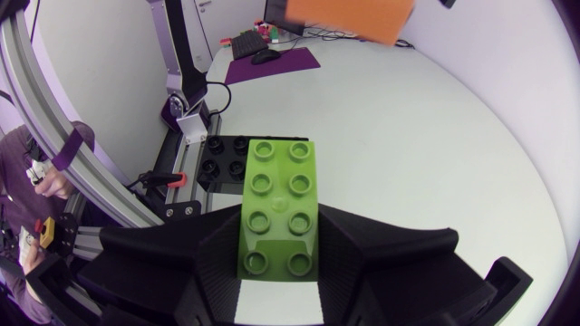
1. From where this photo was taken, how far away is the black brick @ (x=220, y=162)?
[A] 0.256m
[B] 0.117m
B
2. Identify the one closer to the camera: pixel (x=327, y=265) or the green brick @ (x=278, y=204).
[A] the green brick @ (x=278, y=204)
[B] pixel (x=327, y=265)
B
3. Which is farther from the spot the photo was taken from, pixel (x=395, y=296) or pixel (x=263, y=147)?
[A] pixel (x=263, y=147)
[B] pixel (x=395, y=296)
A
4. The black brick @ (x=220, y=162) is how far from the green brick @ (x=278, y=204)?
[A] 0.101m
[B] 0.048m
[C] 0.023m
B
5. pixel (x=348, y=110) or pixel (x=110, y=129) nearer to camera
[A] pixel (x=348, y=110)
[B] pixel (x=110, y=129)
A
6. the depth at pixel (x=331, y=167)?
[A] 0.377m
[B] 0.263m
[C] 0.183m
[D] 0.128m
A
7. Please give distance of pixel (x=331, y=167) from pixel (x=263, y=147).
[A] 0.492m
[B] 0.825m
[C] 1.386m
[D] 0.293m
D
